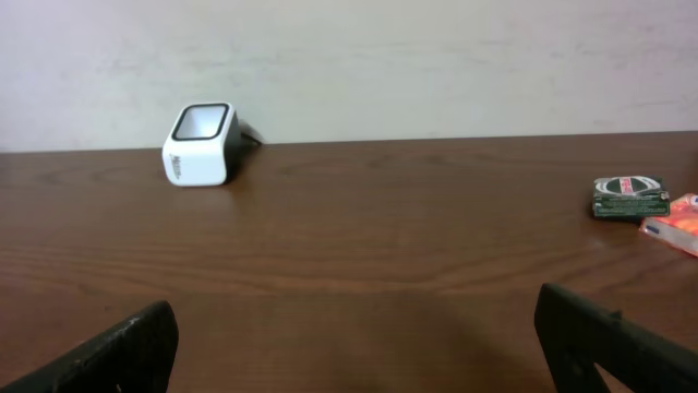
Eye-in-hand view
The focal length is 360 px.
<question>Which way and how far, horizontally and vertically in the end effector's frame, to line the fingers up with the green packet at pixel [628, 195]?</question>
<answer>29.4 centimeters right, 8.2 centimeters down.</answer>
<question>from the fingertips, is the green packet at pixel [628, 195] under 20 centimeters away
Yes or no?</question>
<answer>No.</answer>
